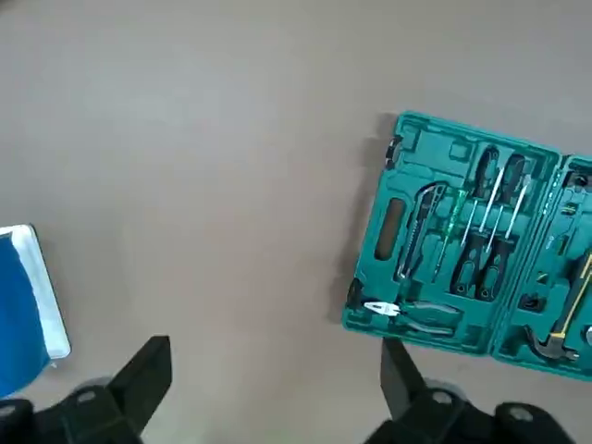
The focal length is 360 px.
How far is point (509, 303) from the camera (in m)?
0.578
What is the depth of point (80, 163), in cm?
56.9
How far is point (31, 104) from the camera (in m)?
0.550
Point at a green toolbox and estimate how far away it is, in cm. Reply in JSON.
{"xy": [474, 265], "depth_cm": 56.8}
